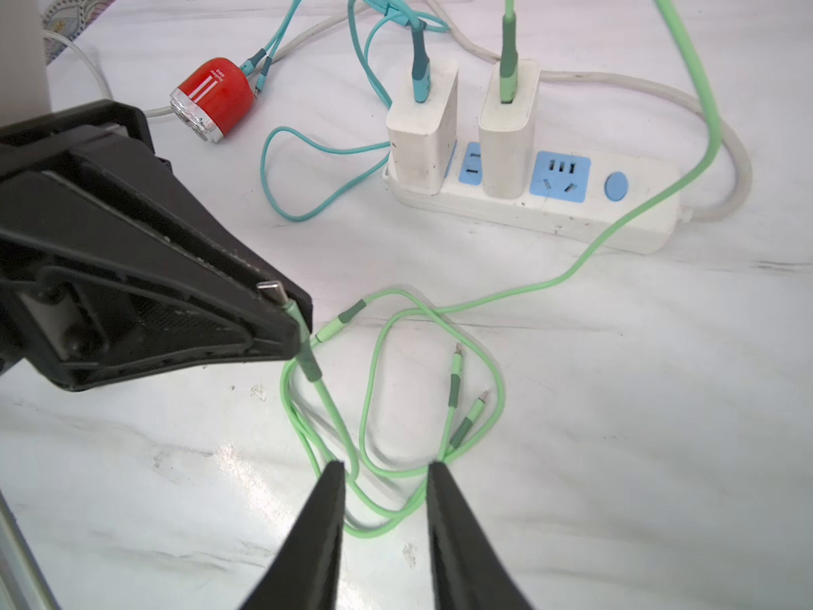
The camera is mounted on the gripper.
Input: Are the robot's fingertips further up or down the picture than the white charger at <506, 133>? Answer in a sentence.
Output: The robot's fingertips are further down in the picture.
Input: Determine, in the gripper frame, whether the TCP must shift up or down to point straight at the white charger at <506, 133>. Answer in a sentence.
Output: Move up.
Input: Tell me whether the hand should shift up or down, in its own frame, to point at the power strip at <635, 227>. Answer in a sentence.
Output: The gripper should go up.
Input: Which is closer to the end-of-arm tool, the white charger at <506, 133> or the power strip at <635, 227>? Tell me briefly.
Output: Nearer: the white charger
